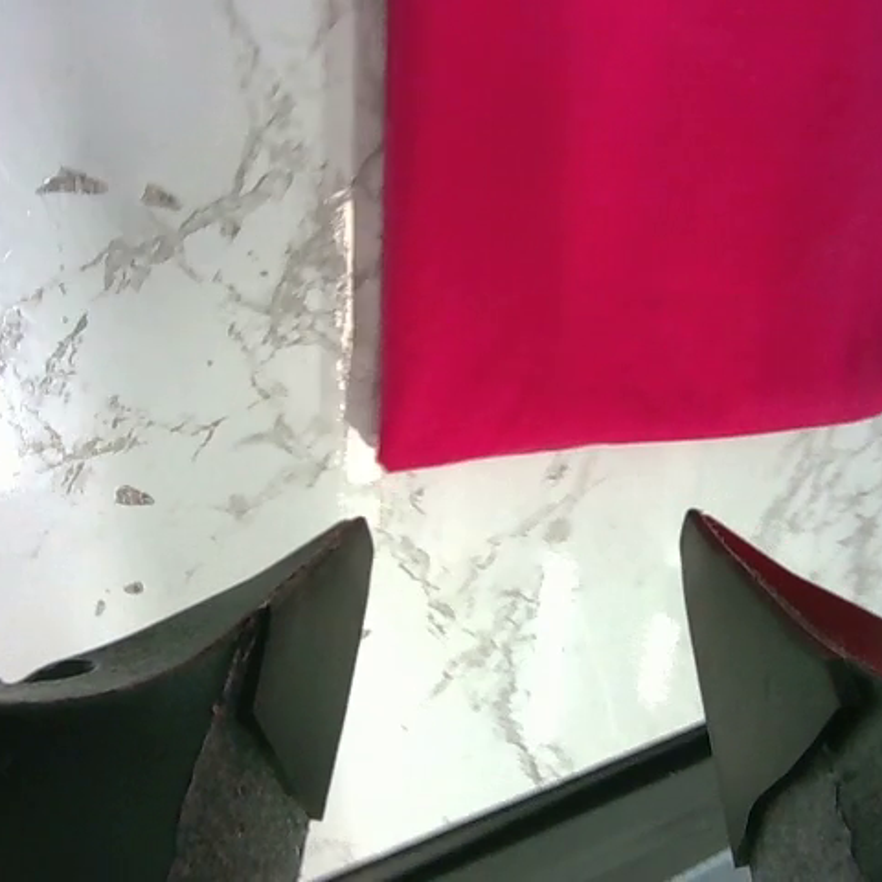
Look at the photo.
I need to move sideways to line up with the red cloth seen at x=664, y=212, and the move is 2.0 inches to the right.
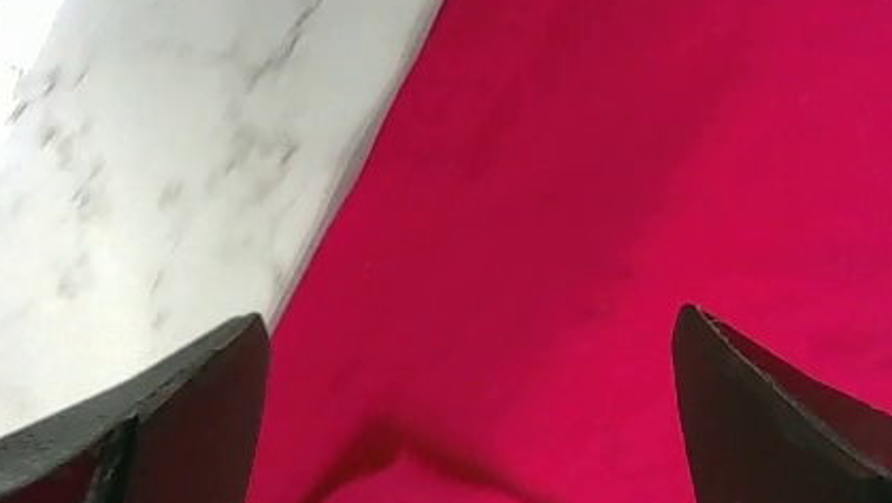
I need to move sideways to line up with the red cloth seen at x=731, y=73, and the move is 3.0 inches to the right.
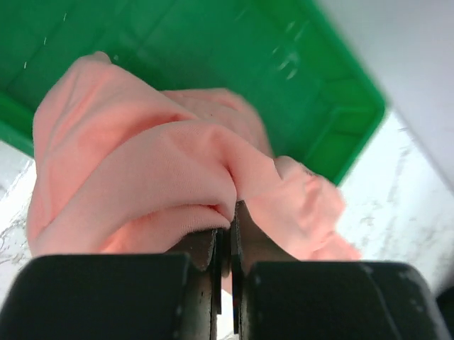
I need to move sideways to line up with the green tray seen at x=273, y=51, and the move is 1.9 inches to the right.
